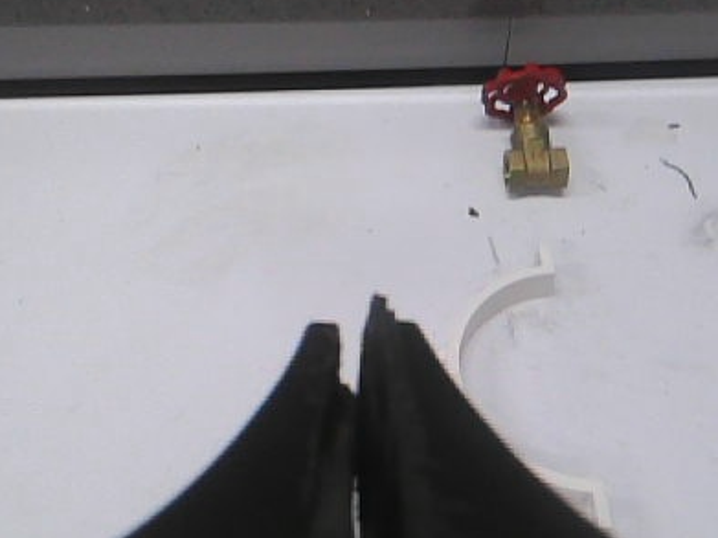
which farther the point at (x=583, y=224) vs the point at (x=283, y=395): point at (x=583, y=224)
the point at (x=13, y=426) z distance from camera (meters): 0.43
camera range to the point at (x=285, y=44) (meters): 0.56
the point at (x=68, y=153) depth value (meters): 0.55
